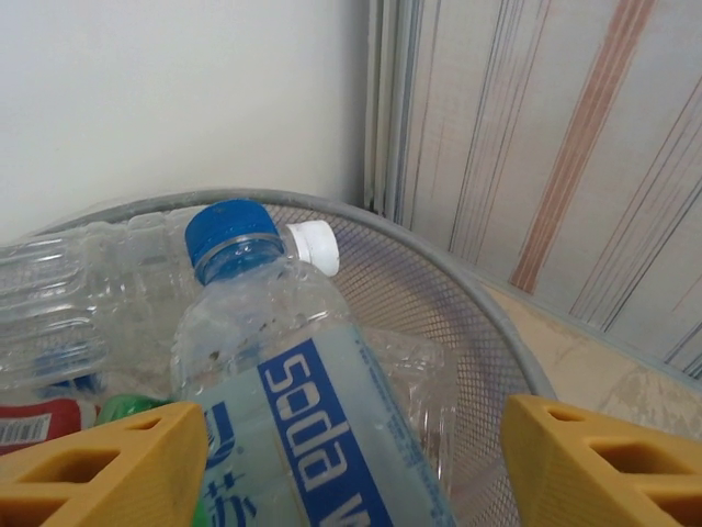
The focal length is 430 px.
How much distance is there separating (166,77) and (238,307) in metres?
0.385

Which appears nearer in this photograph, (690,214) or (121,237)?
(121,237)

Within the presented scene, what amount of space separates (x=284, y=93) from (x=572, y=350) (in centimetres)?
46.6

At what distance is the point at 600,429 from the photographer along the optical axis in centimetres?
7.1

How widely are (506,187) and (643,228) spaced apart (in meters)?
0.158

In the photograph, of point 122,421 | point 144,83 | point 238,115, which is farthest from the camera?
point 238,115

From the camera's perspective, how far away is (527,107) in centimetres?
47.6

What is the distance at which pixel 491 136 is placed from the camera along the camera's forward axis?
20.62 inches

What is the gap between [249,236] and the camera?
14.4cm

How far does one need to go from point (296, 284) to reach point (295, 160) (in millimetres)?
517

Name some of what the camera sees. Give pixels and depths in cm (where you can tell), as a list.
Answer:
- blue soda label (291, 396): 10.3 cm
- mesh bin wall (461, 286)

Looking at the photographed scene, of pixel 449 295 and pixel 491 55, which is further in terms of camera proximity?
pixel 491 55

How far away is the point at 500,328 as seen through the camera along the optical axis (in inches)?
6.53

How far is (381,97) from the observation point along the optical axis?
1.909 feet

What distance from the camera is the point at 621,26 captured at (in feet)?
1.256

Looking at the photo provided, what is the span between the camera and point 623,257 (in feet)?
1.620

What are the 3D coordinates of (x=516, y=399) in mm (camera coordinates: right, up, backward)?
(34, -28, -86)

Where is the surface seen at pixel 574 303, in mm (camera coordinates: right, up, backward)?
(307, -58, -573)
